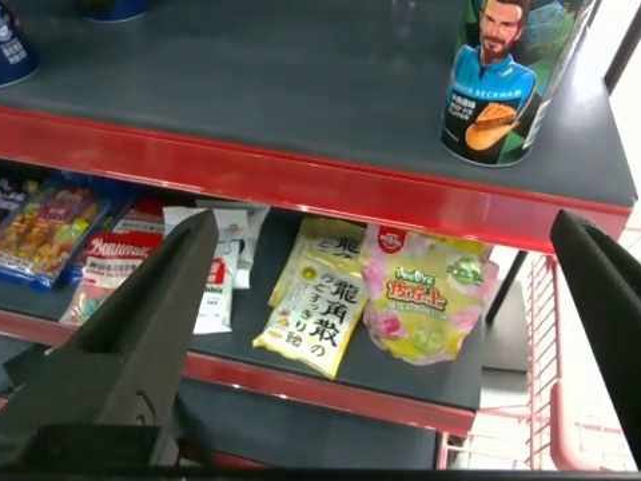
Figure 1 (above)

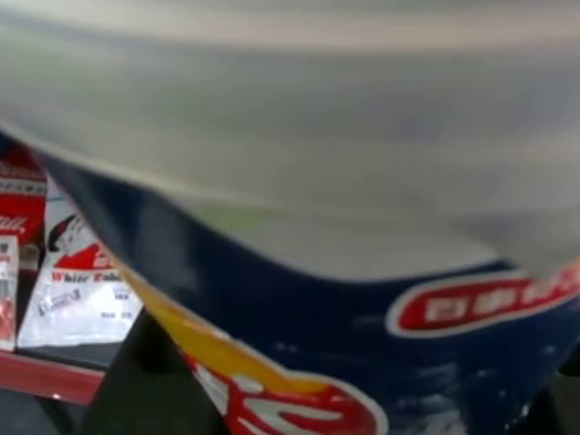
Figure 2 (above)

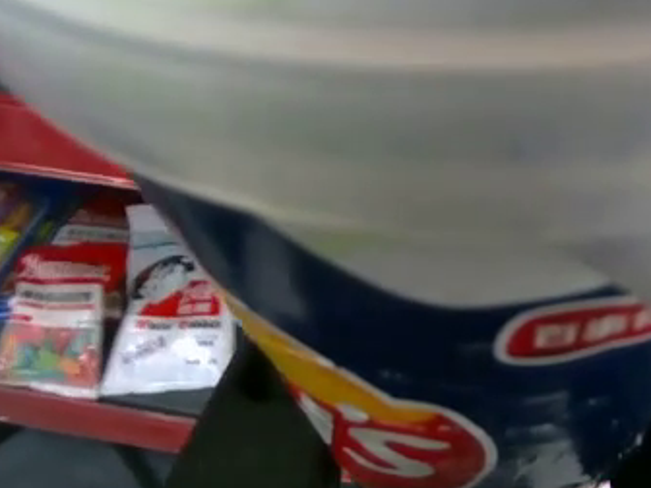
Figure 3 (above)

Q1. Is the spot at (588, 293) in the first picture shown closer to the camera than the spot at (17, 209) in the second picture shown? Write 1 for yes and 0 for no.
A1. 1

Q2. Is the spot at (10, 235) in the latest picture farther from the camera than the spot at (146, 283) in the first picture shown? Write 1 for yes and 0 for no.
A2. 1

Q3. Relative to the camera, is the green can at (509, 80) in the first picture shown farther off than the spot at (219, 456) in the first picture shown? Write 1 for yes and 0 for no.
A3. 0

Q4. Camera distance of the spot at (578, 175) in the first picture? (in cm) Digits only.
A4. 28.9

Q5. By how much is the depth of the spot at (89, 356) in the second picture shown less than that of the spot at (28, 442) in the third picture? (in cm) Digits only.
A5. 49.4

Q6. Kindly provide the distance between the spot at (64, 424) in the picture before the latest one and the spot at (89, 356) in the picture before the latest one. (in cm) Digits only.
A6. 46.8

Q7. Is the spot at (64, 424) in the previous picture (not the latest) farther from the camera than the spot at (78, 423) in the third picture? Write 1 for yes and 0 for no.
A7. 1

